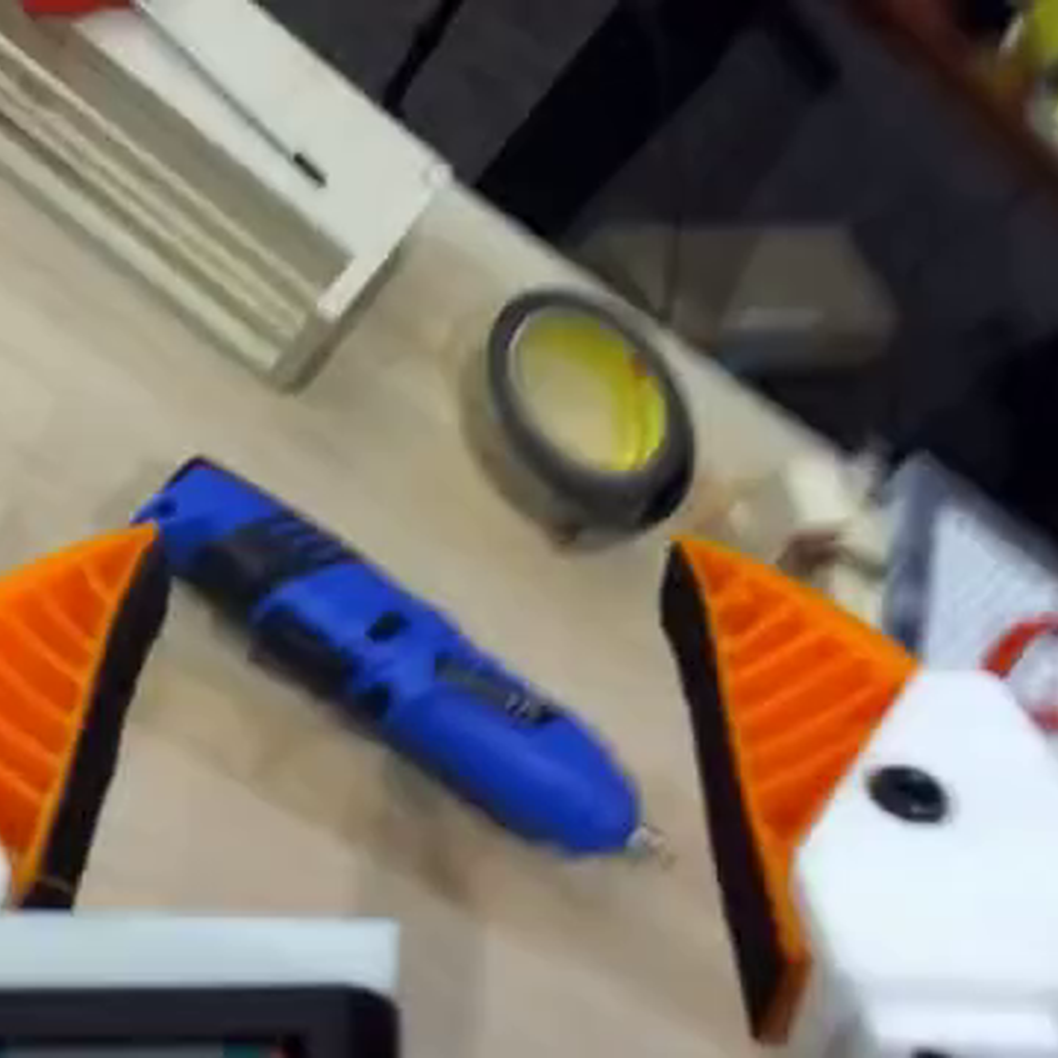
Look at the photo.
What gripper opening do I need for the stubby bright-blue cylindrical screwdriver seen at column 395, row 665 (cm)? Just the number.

4.7

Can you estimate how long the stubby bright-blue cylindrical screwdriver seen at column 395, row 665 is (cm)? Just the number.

20.6

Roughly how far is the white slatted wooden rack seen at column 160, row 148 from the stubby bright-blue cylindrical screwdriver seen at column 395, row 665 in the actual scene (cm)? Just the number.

21.1

